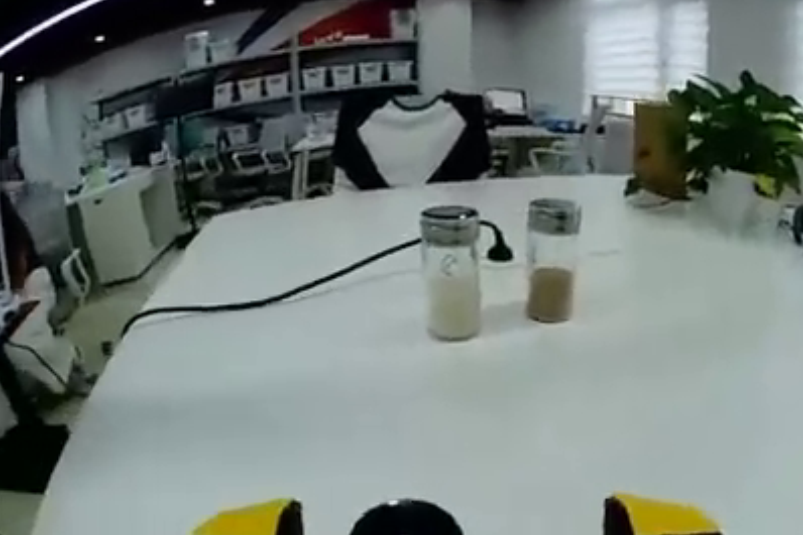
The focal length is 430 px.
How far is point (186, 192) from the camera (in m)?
3.015
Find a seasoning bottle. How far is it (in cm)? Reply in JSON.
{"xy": [553, 219], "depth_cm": 39.5}
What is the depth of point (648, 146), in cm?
101.1
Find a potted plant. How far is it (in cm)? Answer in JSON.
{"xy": [747, 134], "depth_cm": 69.6}
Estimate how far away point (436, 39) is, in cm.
421.9
